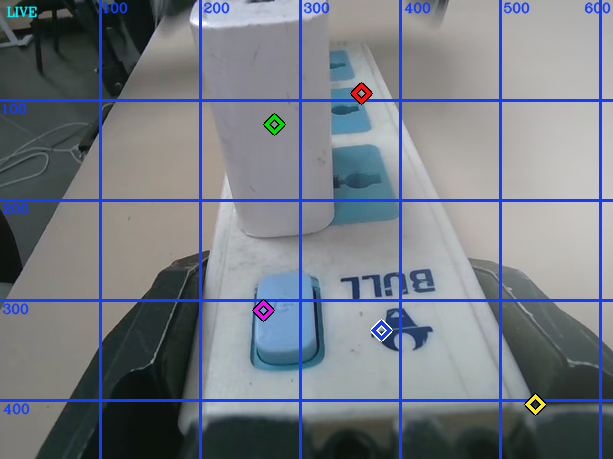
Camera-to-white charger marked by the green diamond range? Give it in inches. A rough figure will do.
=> approximately 3 inches
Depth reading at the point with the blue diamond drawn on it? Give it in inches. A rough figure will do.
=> approximately 3 inches
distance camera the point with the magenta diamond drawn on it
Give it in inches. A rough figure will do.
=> approximately 3 inches
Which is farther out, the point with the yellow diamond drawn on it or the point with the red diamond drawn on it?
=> the point with the red diamond drawn on it
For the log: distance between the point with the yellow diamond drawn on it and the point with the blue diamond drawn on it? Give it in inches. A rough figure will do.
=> approximately 1 inch
